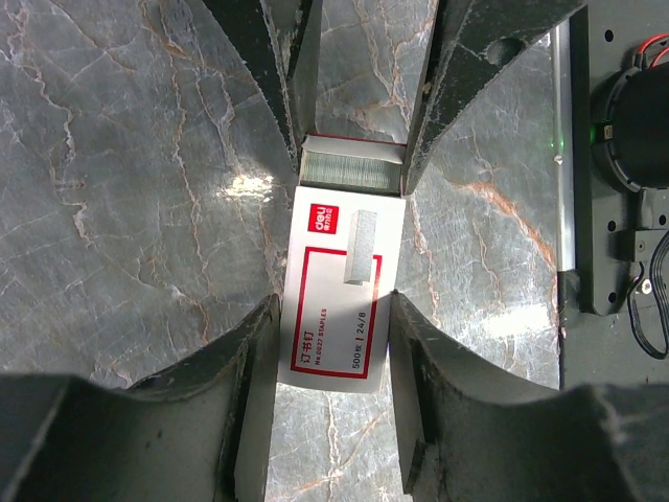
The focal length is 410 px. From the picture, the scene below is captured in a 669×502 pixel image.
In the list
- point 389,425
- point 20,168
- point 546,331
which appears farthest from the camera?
point 546,331

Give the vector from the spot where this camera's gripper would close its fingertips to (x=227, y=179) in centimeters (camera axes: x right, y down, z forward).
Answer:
(-4.4, -4.9, 1.9)

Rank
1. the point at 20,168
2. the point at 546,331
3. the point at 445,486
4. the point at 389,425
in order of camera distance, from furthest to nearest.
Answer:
the point at 546,331 → the point at 389,425 → the point at 20,168 → the point at 445,486

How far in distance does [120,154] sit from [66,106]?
0.94 inches

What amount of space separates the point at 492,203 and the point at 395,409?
129mm

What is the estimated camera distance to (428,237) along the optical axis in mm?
199

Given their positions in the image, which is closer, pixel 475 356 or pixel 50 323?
pixel 475 356

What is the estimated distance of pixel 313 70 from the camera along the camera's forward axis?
5.30 inches

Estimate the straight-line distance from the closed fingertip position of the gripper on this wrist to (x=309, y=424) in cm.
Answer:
7.1

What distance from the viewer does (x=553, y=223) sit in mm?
224

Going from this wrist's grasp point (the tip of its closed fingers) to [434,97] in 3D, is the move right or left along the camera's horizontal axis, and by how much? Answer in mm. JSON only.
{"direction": "right", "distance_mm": 27}

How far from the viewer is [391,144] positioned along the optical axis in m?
0.144

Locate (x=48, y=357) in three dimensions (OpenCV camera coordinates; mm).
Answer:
(-109, 39, 152)

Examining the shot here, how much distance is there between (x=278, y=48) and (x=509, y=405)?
0.093 metres

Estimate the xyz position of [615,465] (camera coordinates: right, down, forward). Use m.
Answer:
(0.021, 0.016, 0.031)

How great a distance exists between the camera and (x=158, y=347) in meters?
0.164

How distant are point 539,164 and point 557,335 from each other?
96 mm

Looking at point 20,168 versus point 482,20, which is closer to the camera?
point 482,20

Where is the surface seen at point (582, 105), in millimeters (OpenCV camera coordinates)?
(129, -79, 217)

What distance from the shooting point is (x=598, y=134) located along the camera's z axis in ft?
0.707

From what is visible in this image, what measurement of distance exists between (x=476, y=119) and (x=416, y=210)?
2.21 inches

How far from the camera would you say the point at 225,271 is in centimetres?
17.0

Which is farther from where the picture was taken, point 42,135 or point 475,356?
point 42,135

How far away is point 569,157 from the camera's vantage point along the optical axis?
224 millimetres

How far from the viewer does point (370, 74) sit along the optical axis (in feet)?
0.604

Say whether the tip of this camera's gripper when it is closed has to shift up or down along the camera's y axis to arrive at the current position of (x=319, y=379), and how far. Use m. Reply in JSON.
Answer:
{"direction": "down", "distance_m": 0.024}

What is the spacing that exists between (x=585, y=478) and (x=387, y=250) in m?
0.109
